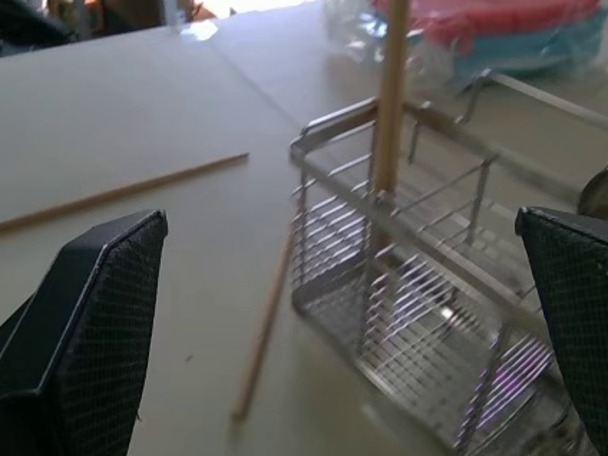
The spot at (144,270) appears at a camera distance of 87mm.
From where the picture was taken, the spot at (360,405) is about 337mm away.
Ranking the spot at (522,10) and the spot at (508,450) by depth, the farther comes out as the spot at (522,10).
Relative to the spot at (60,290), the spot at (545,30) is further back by 576mm.
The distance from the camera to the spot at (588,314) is 83mm.
